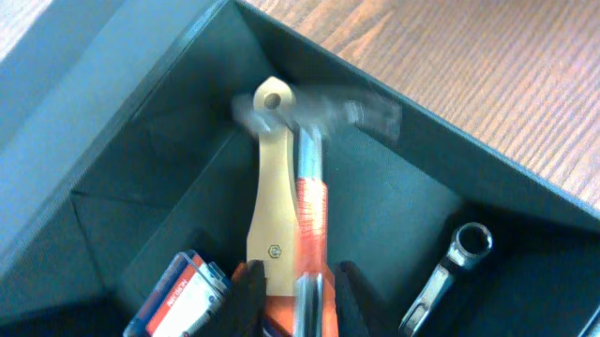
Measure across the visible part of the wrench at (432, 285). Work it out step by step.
True span ≈ 6.3 cm
Edge pixels: (403, 318), (485, 227)
Apparent span = √((485 - 403)² + (318 - 227)²) = 122 px
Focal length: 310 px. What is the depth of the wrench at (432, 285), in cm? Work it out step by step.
Depth = focal length × true span / apparent span = 310 × 6.3 / 122 = 16.0 cm
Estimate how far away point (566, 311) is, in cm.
9.5
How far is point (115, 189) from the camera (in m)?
0.158
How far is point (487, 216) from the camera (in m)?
0.163
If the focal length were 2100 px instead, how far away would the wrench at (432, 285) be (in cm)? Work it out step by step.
Depth = focal length × true span / apparent span = 2100 × 6.3 / 122 = 108.4 cm
